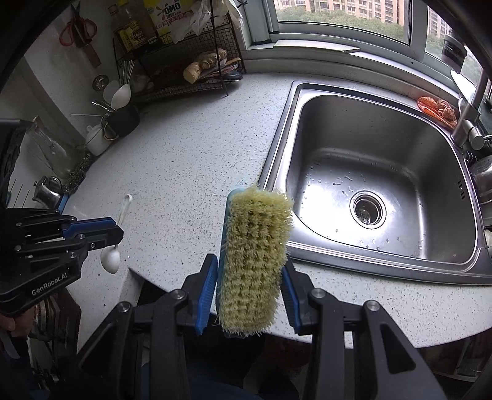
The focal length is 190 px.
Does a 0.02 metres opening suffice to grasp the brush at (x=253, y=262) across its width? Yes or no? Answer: no
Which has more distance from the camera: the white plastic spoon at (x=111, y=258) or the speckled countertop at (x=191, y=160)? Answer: the speckled countertop
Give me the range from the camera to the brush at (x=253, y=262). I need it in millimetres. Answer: about 99 millimetres
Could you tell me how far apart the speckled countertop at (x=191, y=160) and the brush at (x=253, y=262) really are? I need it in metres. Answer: about 0.264 metres
